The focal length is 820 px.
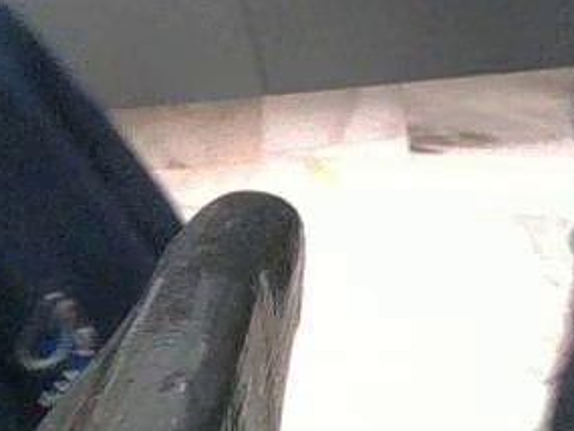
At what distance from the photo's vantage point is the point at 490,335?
0.975m

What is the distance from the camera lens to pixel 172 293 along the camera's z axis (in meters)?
0.074

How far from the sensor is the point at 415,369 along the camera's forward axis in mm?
983

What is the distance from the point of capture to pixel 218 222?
0.091m

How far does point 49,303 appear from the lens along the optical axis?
0.951ft

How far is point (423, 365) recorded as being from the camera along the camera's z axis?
982 millimetres

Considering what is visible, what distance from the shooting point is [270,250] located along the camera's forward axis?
8.5 centimetres

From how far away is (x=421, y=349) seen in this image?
3.265ft

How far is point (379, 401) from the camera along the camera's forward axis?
38.46 inches
